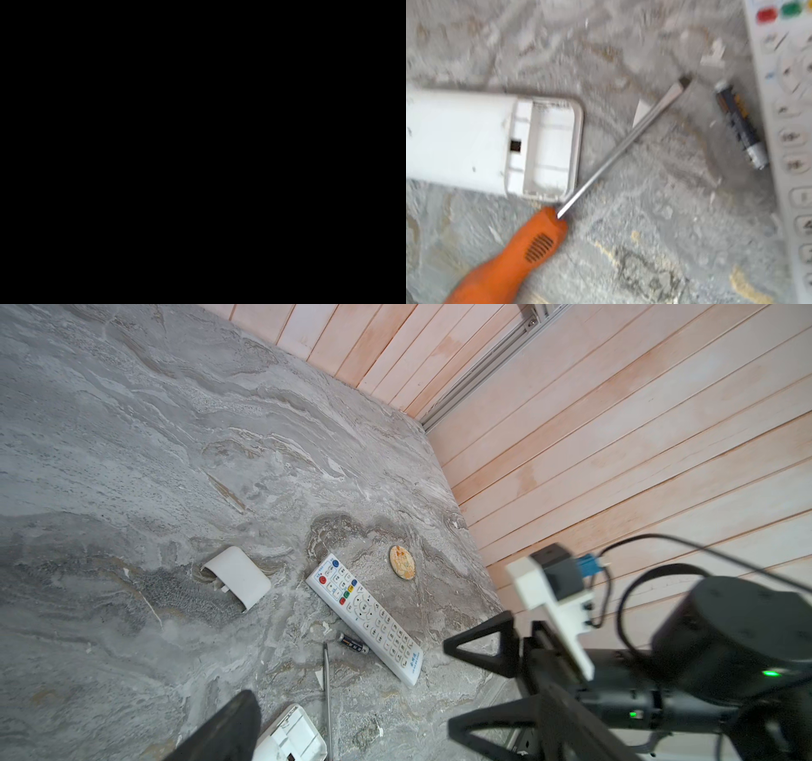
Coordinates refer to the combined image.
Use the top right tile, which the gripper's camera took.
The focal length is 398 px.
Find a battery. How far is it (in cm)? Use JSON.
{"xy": [740, 124], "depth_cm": 18.7}
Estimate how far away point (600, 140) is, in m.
0.22
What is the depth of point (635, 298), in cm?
20.5
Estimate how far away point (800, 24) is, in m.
0.17
